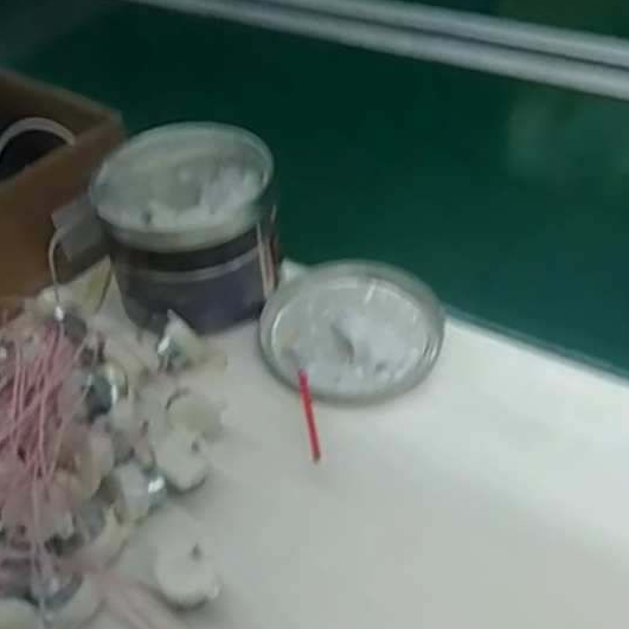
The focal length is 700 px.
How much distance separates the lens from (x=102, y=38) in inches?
40.34

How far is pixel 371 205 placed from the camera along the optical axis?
5.078 ft

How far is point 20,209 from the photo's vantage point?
1.607 ft

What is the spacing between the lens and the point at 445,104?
145.3cm

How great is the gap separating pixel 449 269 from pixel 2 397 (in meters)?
1.40

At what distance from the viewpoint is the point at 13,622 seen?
0.34 meters

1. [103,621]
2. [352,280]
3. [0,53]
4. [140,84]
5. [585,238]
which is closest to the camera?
[103,621]

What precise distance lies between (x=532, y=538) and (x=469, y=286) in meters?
1.34

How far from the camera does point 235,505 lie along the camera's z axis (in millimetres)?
422

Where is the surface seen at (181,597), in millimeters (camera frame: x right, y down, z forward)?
(-69, 148, 362)

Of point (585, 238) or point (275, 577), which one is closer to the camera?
point (275, 577)

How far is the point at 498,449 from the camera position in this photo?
17.27 inches

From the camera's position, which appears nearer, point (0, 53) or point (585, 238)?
point (0, 53)

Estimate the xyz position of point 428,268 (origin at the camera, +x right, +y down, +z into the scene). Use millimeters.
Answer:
(264, -107, 1648)

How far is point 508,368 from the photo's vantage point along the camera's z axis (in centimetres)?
46.6

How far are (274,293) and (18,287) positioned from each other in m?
0.19

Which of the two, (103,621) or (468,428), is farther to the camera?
(468,428)

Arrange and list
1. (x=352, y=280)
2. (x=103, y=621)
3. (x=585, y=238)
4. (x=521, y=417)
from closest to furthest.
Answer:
(x=103, y=621)
(x=521, y=417)
(x=352, y=280)
(x=585, y=238)

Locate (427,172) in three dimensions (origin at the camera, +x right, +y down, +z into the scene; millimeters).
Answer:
(242, -306, 1536)

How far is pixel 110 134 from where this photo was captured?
54.5cm

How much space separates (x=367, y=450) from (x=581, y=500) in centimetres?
13.0

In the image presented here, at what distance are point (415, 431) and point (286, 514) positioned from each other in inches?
3.98

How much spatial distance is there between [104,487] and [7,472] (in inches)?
2.45
